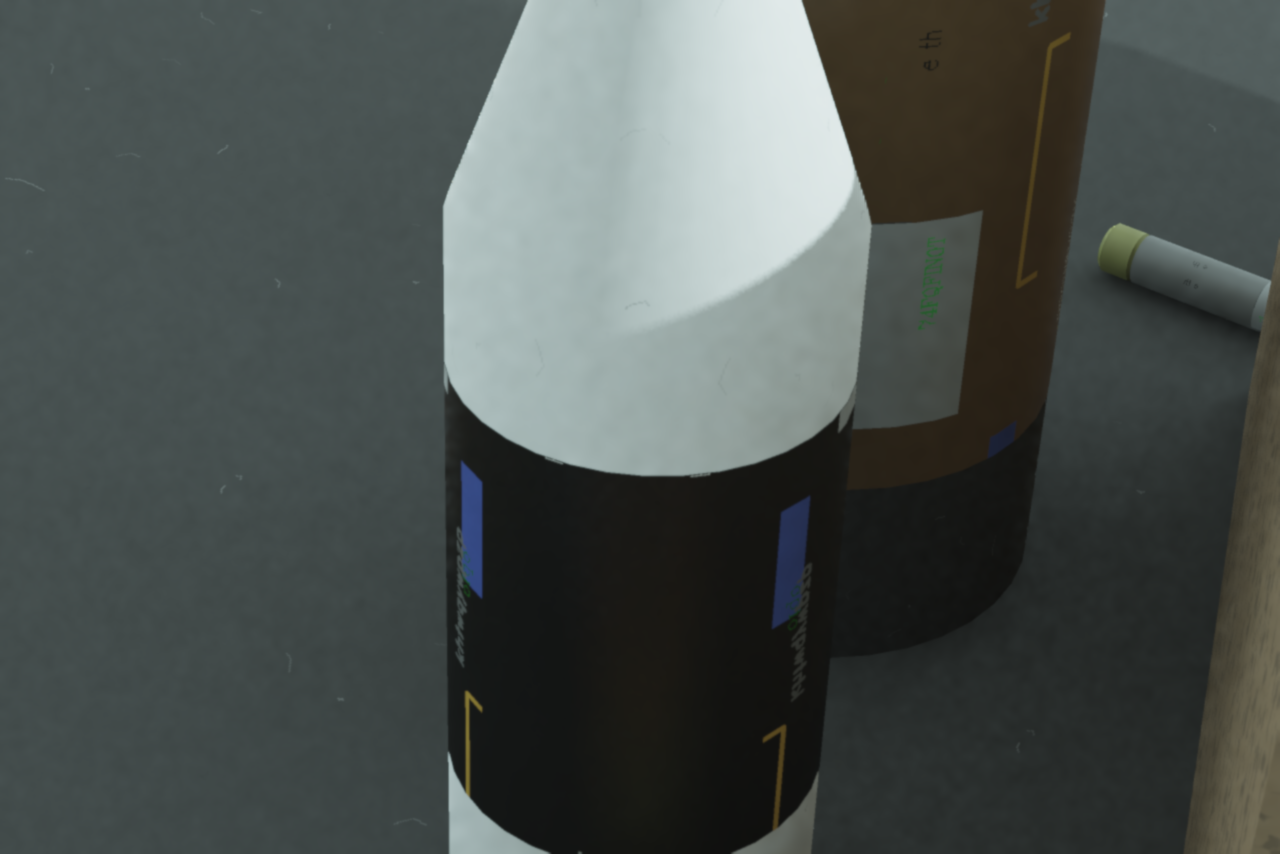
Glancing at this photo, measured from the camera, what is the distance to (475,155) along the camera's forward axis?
37.8 cm

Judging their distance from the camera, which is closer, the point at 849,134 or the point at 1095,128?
the point at 849,134

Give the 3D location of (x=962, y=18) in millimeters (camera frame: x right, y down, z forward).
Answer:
(52, -66, 448)

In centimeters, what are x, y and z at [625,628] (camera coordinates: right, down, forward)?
(-0.2, 2.9, 39.4)

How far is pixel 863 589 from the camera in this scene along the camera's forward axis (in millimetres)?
516

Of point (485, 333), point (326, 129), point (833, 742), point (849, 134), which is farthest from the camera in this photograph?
point (326, 129)

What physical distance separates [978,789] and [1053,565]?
0.068 meters

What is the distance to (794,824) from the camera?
1.430 feet

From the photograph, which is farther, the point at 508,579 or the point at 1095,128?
the point at 1095,128

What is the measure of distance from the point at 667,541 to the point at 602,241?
0.154ft

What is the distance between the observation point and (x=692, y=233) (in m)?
0.361

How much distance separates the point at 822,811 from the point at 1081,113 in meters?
0.131

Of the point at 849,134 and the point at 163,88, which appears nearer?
the point at 849,134

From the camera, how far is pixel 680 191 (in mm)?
360

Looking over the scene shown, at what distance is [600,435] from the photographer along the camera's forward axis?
1.232 feet

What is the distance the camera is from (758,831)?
427 mm

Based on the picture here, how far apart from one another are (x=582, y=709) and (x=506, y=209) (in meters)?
0.079

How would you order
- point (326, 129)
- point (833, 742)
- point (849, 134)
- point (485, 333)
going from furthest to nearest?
point (326, 129)
point (833, 742)
point (849, 134)
point (485, 333)

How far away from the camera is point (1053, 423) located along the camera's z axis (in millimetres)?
589

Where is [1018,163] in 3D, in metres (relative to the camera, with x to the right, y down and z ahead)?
(0.064, -0.045, 0.472)

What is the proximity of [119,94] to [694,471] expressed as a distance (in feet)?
1.150

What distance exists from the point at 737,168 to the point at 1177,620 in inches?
8.32

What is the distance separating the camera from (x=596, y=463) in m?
0.378
